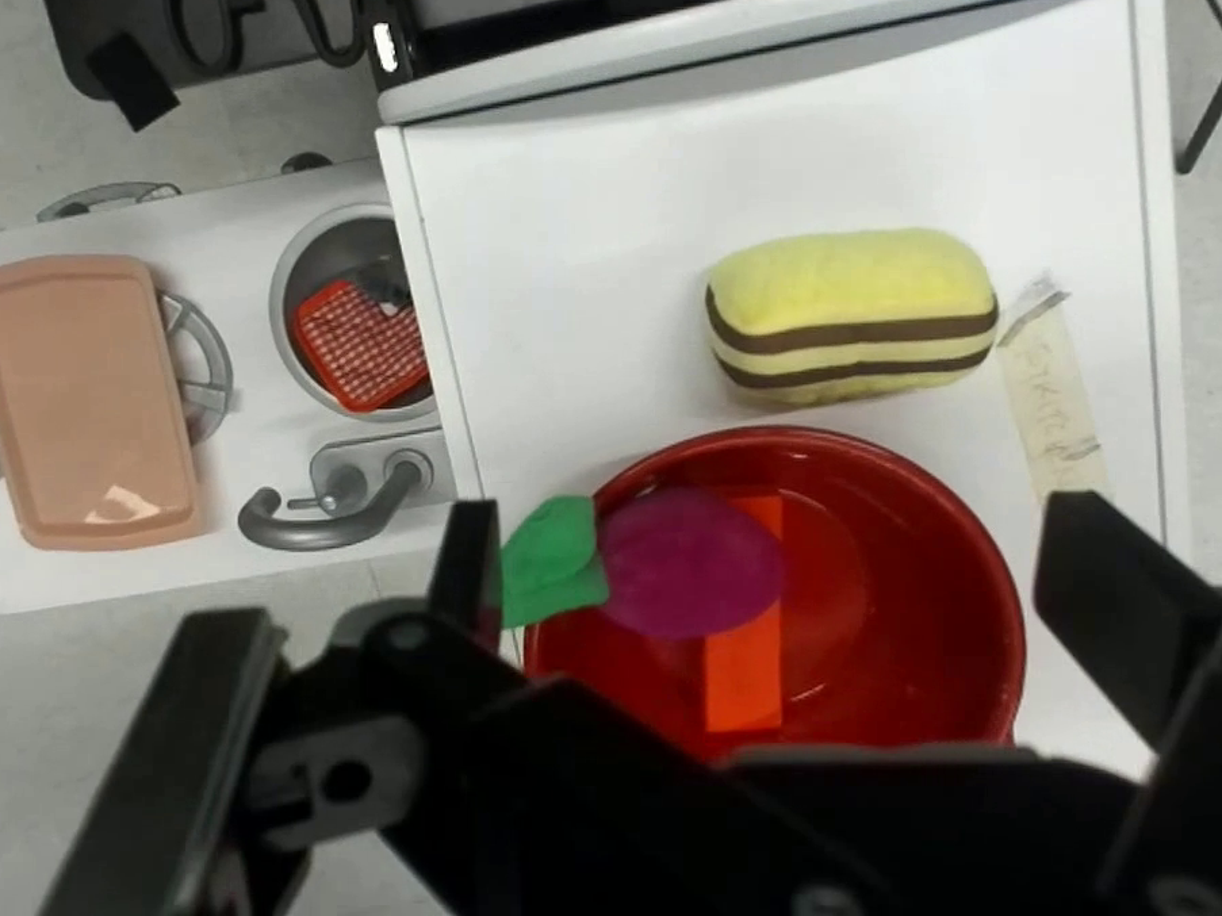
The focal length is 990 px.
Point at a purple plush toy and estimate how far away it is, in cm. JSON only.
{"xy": [689, 564], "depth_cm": 29.9}
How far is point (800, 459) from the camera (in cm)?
31.4
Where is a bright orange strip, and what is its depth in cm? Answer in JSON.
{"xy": [743, 685], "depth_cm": 35.3}
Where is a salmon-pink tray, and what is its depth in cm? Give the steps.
Location: (80, 401)
Edge pixels: (48, 257), (118, 549)
Size in the image = √((118 - 48)² + (549 - 257)²) = 300 px
Actual size ≈ 22.4 cm
Depth = focal length × actual size / size in the image = 990 × 22.4 / 300 = 73.9 cm
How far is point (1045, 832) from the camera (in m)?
0.087
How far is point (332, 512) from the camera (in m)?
0.707
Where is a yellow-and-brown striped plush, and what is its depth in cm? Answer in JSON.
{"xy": [854, 307], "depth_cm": 29.0}
